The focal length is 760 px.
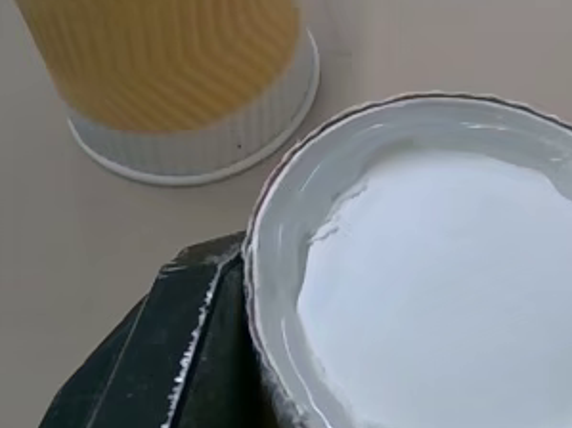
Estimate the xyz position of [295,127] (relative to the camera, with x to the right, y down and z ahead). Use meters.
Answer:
(0.003, -0.022, 0.197)

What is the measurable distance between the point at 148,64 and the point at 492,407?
116 mm

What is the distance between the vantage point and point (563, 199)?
0.087m

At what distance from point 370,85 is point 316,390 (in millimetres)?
136

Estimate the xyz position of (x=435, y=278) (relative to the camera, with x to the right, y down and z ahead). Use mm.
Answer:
(17, 7, 84)

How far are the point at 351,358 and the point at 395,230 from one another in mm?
17

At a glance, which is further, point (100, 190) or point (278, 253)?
point (100, 190)

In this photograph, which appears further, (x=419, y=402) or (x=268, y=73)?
(x=268, y=73)

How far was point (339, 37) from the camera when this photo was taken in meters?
0.211

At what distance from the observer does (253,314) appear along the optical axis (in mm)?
82

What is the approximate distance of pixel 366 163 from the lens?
9.3 centimetres

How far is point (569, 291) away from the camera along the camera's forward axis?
8.0cm

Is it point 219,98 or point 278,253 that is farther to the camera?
point 219,98

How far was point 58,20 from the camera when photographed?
160mm

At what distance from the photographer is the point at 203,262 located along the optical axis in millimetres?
90

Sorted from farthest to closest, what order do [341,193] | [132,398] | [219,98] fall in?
[219,98], [341,193], [132,398]

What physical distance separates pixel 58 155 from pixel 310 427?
141 mm

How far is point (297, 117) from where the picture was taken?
7.73 inches

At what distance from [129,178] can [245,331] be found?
11.1 cm

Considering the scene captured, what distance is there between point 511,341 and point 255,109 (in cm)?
11.8

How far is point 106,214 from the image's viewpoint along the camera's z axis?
0.610ft

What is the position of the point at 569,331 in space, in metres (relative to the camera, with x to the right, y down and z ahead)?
(0.030, 0.013, 0.077)

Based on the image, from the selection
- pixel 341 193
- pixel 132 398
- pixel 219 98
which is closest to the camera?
pixel 132 398
